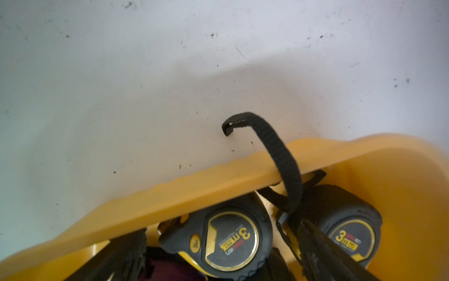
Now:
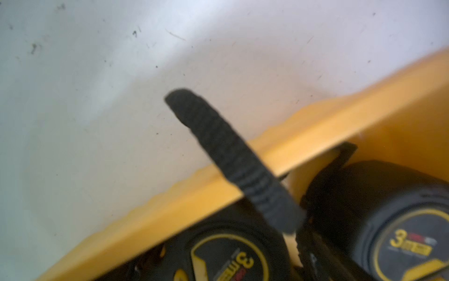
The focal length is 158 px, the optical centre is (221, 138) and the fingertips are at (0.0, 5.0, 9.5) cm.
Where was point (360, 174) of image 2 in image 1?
[325, 192]
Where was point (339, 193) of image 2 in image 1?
[310, 201]
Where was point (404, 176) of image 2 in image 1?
[350, 197]
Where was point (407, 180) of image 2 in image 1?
[351, 200]
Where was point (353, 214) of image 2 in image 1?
[318, 215]
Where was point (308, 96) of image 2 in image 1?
[307, 133]
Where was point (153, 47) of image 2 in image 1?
[221, 51]
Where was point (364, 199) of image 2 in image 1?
[325, 207]
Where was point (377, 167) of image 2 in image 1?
[336, 191]
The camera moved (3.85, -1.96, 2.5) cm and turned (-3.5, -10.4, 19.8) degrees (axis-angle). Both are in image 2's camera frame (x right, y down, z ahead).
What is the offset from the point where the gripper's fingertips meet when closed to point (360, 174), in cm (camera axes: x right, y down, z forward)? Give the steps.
Match in image 1: (325, 192)
Lens distortion: small
Without the rotation = (325, 192) rotated by (3.5, 10.4, -19.8) degrees = (383, 140)
Disparity in y = 140 - 174 = -34 px
Pixels from centre = 140 - 138 = 2 px
Depth = (focal length * move down - pixels from centre * move ahead) / disparity = (158 * (-1.96) - 2 * 2.5) / (-34) = (-309.68 - 5) / (-34) = -314.68 / (-34) = 9.3 cm
Right of the camera = (x - centre x) * depth / focal length = (360 - 221) * 9.3 / 158 = 8.2 cm
Down from the camera = (y - centre y) * depth / focal length = (174 - 138) * 9.3 / 158 = 2.1 cm
Offset = (right, down, depth) - fingertips = (8.2, 2.1, 9.3) - (0.0, 5.0, 9.5) = (8.2, -2.9, -0.2) cm
If I closed now, would that point be between the fingertips? no
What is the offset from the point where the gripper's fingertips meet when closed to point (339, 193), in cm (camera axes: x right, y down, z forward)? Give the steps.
Match in image 1: (310, 201)
Lens distortion: small
Without the rotation = (310, 201) rotated by (3.5, 10.4, -19.8) degrees = (368, 155)
Disparity in y = 155 - 193 = -38 px
Pixels from centre = 155 - 138 = 17 px
Depth = (focal length * move down - pixels from centre * move ahead) / disparity = (158 * (-1.96) - 17 * 2.5) / (-38) = (-309.68 - 42.5) / (-38) = -352.18 / (-38) = 9.3 cm
Right of the camera ~ 6.9 cm
Down from the camera ~ 3.0 cm
Offset = (right, down, depth) - fingertips = (6.9, 3.0, 9.3) - (0.0, 5.0, 9.5) = (6.9, -2.0, -0.2) cm
If I closed now, would that point be between the fingertips? no
